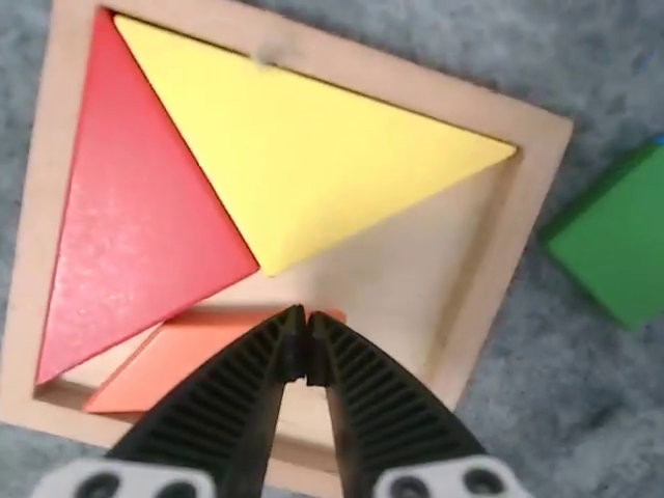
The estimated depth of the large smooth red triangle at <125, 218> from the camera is 11.7 cm.
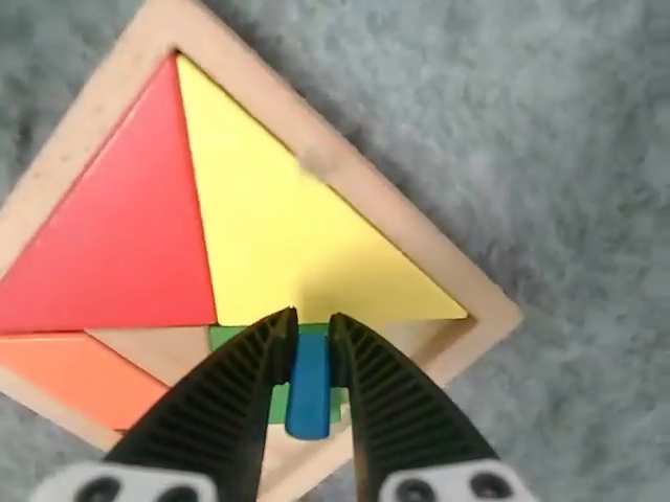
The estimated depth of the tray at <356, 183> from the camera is 11.8 cm.
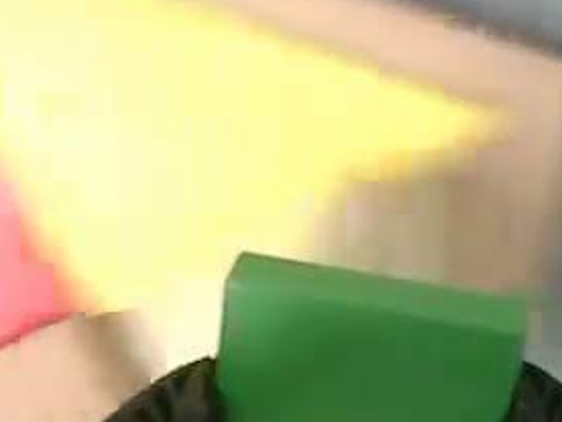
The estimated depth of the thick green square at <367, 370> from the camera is 11.3 cm.
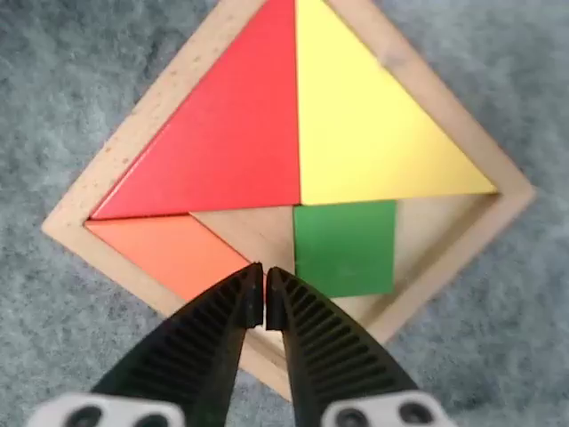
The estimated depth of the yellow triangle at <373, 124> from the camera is 13.3 cm.
